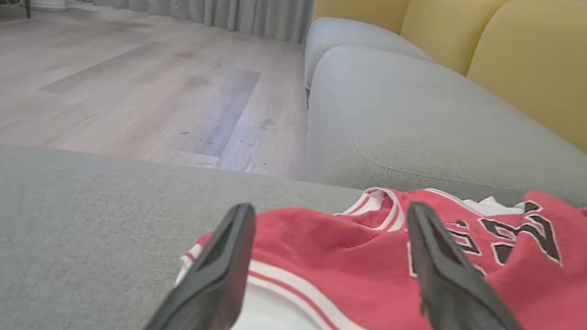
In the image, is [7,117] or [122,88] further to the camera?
[122,88]

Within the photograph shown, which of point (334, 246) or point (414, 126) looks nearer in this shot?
point (334, 246)

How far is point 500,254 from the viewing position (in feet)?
0.895

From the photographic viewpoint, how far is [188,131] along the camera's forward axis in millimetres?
1380

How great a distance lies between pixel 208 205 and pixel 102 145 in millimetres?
999

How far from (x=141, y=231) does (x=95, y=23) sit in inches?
112.95

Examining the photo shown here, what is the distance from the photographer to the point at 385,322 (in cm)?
20.8

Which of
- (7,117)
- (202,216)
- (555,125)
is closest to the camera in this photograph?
(202,216)

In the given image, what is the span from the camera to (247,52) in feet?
9.023

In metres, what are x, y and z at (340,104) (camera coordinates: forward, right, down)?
(0.831, 0.102, -0.128)

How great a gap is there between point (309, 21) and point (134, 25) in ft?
4.709

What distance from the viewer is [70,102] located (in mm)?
1443

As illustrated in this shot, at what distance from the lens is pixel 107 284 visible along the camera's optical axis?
22.6 centimetres

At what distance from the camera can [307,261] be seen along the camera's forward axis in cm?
23.8

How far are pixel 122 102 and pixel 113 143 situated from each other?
0.368 m

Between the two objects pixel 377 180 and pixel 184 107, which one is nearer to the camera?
pixel 377 180

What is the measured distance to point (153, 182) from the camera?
13.53 inches

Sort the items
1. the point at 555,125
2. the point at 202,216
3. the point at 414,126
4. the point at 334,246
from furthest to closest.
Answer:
the point at 555,125 → the point at 414,126 → the point at 202,216 → the point at 334,246

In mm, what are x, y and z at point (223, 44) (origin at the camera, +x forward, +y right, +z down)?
(2848, -484, -854)

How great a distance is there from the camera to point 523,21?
4.017 ft

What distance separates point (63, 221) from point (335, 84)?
2.645 feet

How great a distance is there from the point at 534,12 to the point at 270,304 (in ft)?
4.530

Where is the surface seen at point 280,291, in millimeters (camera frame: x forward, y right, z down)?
(213, -7, 70)
